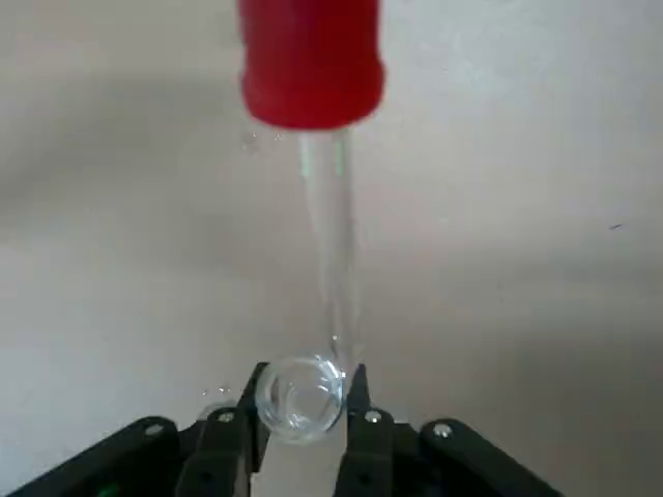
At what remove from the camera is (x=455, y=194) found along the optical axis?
12.42 inches

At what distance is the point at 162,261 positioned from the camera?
0.310 meters

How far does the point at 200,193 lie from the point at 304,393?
0.743ft

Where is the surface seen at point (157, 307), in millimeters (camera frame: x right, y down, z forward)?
(-133, 40, 305)

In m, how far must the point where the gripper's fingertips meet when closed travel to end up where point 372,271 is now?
0.160

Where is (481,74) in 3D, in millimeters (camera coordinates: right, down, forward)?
(123, -150, 332)

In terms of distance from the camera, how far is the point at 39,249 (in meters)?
0.313

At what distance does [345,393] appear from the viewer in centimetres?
13.9

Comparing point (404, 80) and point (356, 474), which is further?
point (404, 80)

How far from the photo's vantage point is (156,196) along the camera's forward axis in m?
0.319

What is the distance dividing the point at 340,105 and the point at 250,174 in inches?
3.52

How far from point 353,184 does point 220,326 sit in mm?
150

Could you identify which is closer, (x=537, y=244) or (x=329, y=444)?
(x=329, y=444)

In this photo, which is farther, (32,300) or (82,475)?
(32,300)

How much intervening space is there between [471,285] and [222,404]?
0.673ft

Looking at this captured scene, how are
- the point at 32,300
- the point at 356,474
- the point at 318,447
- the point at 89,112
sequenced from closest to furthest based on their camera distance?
the point at 356,474 < the point at 318,447 < the point at 32,300 < the point at 89,112

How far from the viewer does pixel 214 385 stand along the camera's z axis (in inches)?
11.59

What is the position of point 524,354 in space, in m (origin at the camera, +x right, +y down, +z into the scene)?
(0.141, 0.074, 0.294)

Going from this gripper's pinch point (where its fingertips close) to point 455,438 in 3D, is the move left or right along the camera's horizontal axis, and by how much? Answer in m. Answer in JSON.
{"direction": "right", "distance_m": 0.038}

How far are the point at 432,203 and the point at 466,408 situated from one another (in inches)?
6.08

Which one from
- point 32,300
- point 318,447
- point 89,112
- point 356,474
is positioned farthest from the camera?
point 89,112

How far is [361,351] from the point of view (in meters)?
0.297

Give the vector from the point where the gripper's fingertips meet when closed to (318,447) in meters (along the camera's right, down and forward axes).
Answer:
(-0.002, 0.088, 0.130)

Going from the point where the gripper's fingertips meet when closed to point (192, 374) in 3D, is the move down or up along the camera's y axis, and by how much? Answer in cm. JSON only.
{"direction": "down", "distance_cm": 3.8}

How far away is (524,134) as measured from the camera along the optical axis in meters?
0.323

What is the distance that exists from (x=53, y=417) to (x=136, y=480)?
0.259m

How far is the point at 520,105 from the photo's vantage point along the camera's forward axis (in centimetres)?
32.7
